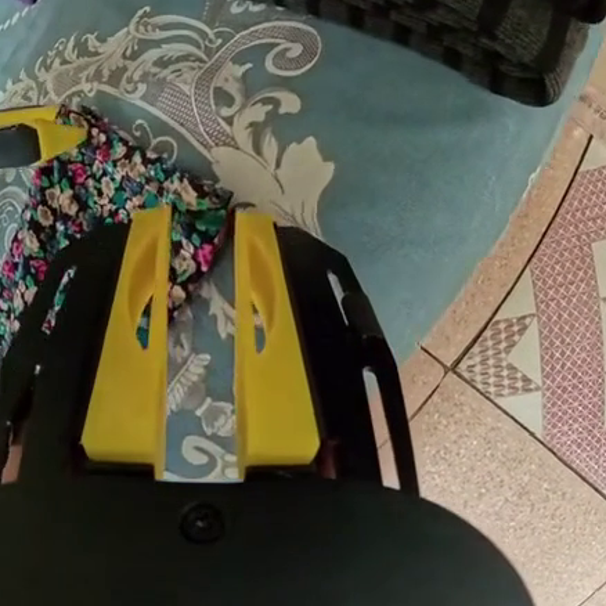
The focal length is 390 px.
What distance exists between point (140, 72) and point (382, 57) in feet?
0.509

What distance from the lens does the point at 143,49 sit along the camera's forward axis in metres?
0.208

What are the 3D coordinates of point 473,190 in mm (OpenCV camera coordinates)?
(80, -47, 169)

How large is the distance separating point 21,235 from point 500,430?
742 mm

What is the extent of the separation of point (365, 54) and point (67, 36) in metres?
0.266

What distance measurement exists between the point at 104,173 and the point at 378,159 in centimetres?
15.4

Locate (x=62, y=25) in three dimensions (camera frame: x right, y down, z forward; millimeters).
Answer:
(-205, -243, 240)

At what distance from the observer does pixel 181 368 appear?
192mm

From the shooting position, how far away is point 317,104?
0.170 m

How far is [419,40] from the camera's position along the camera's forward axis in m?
0.149

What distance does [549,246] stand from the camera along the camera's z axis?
61.1 centimetres

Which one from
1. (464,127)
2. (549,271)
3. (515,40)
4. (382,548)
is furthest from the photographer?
(549,271)

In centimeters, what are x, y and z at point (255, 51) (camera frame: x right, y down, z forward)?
(-2.1, -13.4, 18.1)

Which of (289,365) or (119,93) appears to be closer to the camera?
(289,365)

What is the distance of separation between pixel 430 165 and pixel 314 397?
5.09 inches

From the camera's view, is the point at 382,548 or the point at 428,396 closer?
the point at 382,548

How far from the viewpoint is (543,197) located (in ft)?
2.003

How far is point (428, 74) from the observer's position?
15.7 centimetres

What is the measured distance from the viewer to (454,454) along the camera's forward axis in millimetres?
672

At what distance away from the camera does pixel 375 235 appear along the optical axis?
0.170 metres

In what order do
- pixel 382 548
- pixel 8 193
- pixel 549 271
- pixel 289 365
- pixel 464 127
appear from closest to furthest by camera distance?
pixel 382 548
pixel 289 365
pixel 464 127
pixel 8 193
pixel 549 271

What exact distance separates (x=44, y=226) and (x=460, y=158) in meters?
0.241
